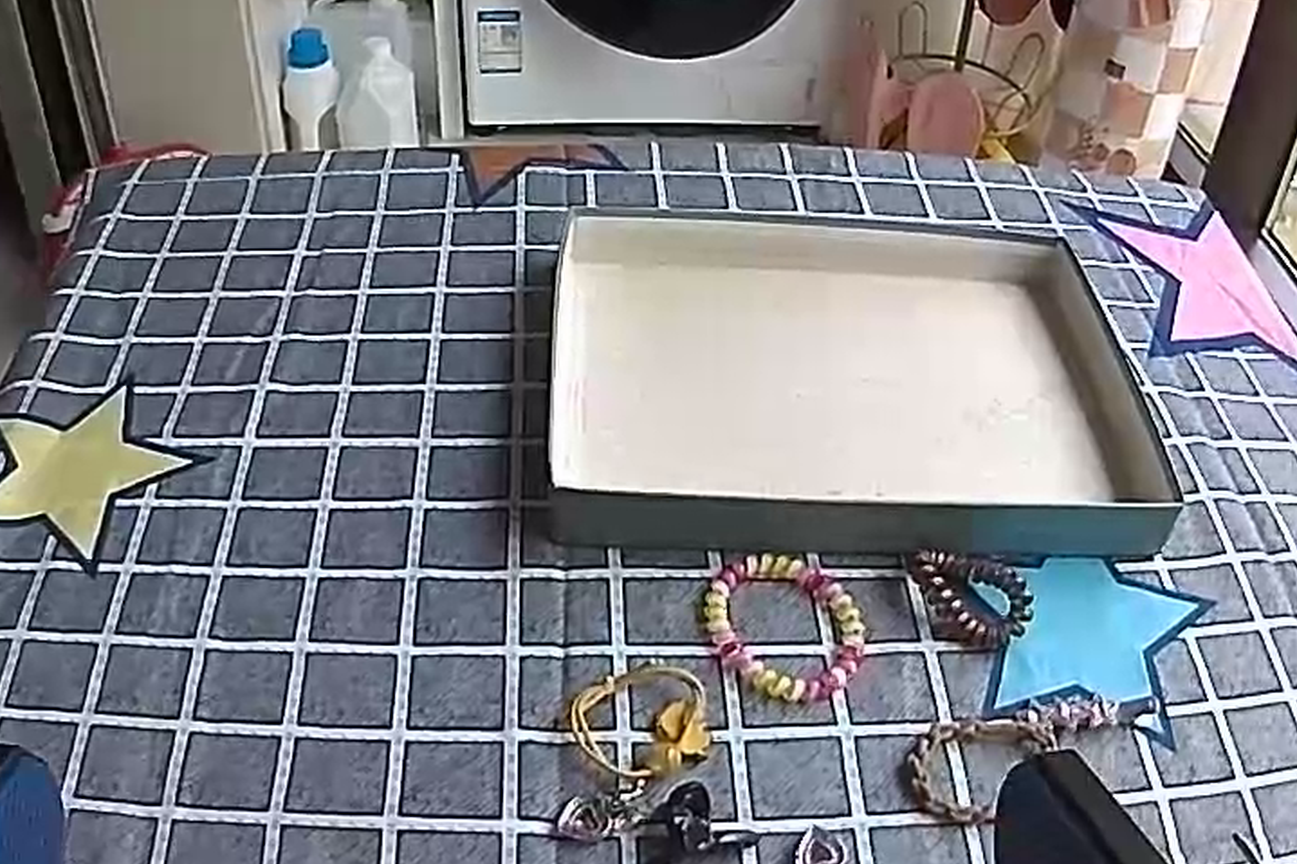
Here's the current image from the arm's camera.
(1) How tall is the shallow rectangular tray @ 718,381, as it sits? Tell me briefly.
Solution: It's 35 millimetres tall.
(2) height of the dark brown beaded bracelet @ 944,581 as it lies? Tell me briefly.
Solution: I'd say 16 millimetres.
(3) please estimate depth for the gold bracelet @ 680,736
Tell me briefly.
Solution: Its depth is about 402 millimetres.
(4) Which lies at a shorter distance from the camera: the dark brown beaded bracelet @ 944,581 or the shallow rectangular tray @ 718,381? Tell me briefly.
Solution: The nearer one is the dark brown beaded bracelet.
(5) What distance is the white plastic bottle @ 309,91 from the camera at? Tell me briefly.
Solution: I'd say 1552 millimetres.
